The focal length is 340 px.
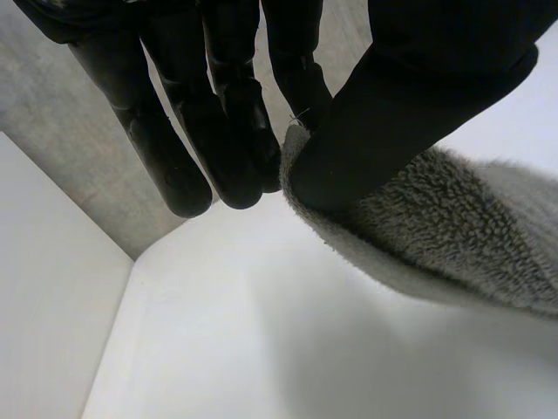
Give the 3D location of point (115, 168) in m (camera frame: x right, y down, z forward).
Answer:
(-0.288, -0.076, 0.597)

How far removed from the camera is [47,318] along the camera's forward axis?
407 mm

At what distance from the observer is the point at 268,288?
360 millimetres

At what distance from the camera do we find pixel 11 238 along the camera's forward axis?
429mm

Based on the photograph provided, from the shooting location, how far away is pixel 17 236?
1.440 feet

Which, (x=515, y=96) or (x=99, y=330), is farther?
(x=99, y=330)

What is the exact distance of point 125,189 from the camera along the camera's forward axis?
2.018ft

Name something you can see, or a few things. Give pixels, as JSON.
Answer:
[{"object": "towel", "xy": [418, 235]}]

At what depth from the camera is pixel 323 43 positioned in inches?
22.84

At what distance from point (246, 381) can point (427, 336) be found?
14.8cm

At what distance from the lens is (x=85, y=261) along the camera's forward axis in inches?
20.76

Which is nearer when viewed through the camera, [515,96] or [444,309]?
[444,309]

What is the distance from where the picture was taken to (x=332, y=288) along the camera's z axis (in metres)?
0.309

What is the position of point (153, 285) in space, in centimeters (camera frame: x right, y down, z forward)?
(-19.1, 11.2, 51.9)

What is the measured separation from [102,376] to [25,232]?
21.8cm

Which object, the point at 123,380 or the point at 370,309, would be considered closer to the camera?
the point at 370,309

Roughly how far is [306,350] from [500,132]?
0.295 m

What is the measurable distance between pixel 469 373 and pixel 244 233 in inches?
13.42
